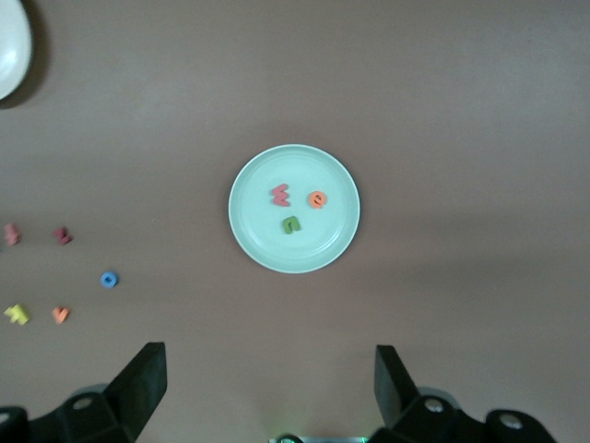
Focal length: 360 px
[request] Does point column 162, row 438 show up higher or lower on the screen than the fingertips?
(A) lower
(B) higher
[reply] (A)
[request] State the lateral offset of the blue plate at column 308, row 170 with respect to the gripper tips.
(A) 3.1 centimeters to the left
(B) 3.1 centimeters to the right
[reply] (B)
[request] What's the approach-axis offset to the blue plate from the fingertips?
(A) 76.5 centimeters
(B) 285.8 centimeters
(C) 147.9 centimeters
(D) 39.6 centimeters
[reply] (D)
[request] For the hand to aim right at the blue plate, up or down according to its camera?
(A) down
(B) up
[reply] (B)
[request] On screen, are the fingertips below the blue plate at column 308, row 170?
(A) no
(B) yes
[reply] (B)
